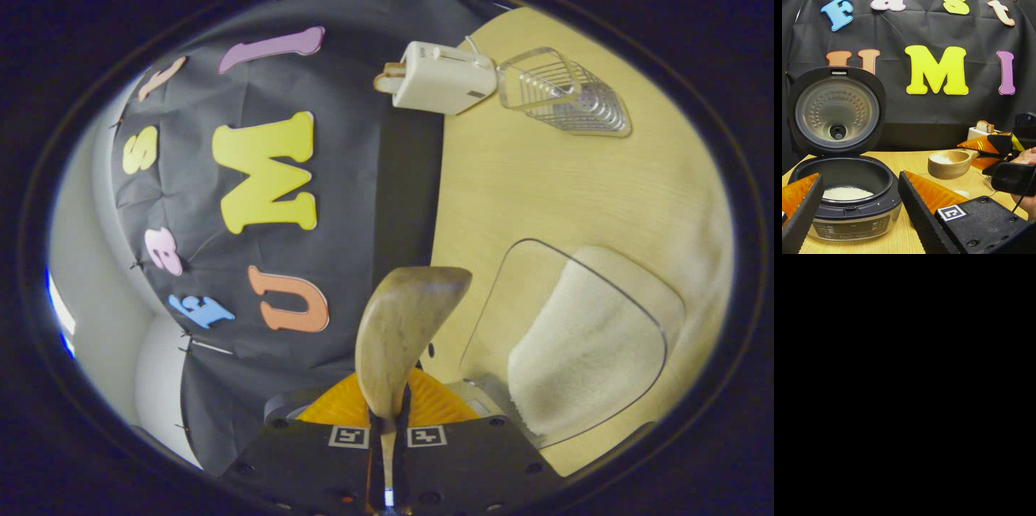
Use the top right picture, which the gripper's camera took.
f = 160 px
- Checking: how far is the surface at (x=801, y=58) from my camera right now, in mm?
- 650 millimetres
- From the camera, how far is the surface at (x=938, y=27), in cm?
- 70.0 centimetres
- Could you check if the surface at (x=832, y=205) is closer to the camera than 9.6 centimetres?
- No
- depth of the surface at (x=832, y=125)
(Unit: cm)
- 31.5 centimetres
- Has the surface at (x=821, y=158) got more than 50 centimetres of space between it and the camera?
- No
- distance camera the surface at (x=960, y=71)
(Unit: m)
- 0.756 metres
